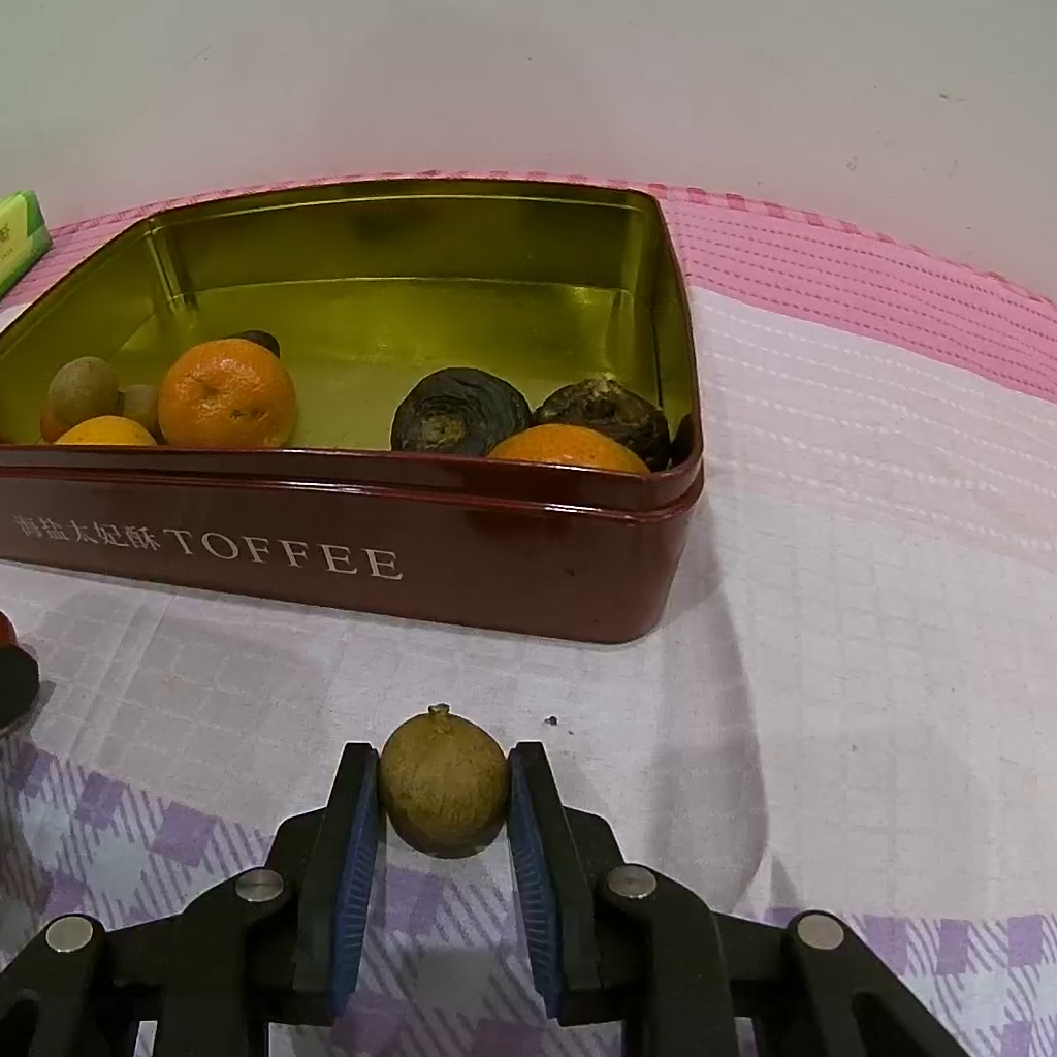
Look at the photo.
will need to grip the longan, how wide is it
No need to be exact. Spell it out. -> Twenty-eight millimetres.
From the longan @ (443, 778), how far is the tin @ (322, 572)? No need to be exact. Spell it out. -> Fifty-nine millimetres.
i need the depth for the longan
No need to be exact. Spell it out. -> One hundred eight millimetres.
